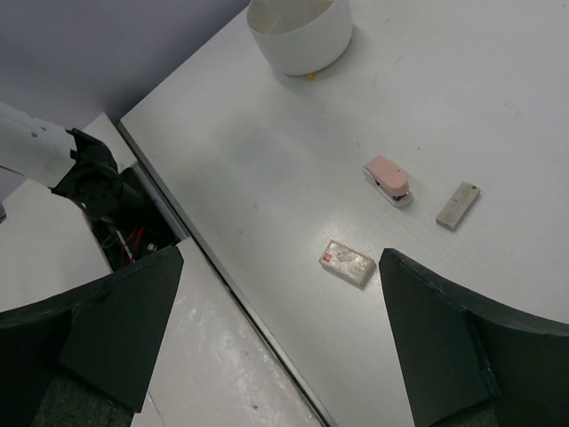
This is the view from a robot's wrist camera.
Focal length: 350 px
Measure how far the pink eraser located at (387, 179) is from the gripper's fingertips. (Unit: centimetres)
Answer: 26.5
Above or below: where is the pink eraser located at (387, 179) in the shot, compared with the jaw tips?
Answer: above
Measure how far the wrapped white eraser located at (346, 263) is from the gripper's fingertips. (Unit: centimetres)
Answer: 24.4
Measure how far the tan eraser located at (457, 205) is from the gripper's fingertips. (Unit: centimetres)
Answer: 28.7
